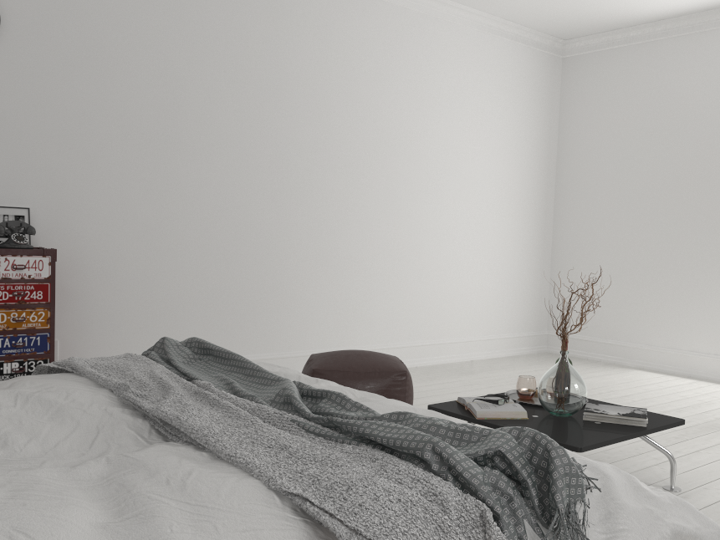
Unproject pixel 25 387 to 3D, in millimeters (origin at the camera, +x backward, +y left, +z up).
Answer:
(-2228, 999, -351)

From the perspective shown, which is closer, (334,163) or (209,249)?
(209,249)

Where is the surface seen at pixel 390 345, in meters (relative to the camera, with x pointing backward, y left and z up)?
(-6.02, -0.25, -0.62)

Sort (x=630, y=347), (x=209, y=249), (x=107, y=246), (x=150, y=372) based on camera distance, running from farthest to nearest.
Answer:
(x=630, y=347) → (x=209, y=249) → (x=107, y=246) → (x=150, y=372)

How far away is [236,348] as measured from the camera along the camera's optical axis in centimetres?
512

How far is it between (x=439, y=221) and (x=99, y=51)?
9.94 feet

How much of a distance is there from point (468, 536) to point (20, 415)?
1288 millimetres

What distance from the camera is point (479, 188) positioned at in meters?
6.60

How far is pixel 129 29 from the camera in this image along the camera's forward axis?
4.53 meters

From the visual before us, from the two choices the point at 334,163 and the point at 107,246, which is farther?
the point at 334,163

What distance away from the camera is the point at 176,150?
476cm

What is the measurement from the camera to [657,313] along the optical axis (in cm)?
646

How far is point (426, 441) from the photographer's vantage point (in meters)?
1.57

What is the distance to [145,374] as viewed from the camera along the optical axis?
2.51 m

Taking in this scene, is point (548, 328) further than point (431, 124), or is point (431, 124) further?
point (548, 328)

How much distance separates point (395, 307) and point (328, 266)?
2.56 feet

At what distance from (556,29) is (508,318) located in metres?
2.69

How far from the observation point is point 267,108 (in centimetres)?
517

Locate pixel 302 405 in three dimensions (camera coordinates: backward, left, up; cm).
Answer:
(-198, 15, -36)

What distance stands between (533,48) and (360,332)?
10.6ft

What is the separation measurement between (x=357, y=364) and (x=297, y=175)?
6.21 ft

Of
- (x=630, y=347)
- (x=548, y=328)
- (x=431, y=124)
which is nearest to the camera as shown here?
(x=431, y=124)

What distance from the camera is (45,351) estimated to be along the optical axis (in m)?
4.04
